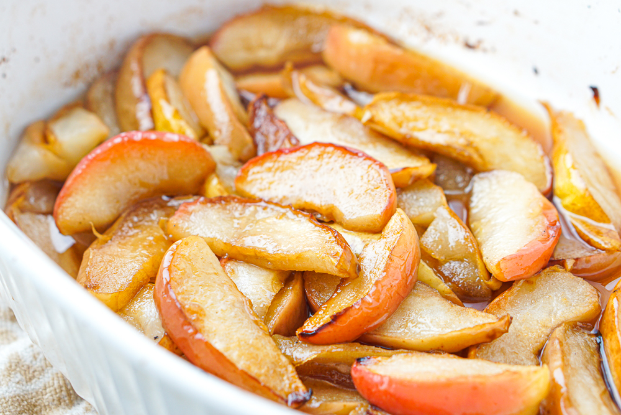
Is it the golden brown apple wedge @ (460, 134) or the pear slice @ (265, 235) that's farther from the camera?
the golden brown apple wedge

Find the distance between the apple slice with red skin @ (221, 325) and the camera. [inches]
8.5 inches

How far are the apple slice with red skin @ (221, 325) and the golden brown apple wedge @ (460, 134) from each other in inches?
5.2 inches

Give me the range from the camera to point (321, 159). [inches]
10.3 inches

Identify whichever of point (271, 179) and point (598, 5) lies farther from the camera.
point (598, 5)

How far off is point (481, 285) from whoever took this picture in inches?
10.0 inches

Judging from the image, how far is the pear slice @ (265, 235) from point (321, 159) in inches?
1.5 inches

